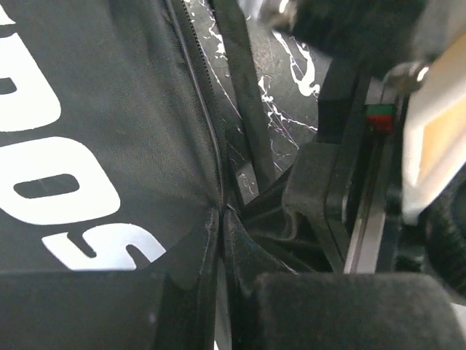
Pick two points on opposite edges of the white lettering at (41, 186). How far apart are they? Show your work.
True size ≈ 5.4 cm
Endpoints: (33, 141), (48, 224)
Size in pixels = √((48 − 33)² + (224 − 141)²) = 84 px
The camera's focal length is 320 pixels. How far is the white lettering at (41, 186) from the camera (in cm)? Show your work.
Distance from the camera = focal length × true size ÷ size in pixels = 320 × 5.4 ÷ 84 = 20.6 cm
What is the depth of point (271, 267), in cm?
8.0
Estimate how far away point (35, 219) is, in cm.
19.8
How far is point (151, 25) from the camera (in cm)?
18.6
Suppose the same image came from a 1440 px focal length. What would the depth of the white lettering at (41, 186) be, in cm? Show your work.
Distance from the camera = focal length × true size ÷ size in pixels = 1440 × 5.4 ÷ 84 = 92.6 cm
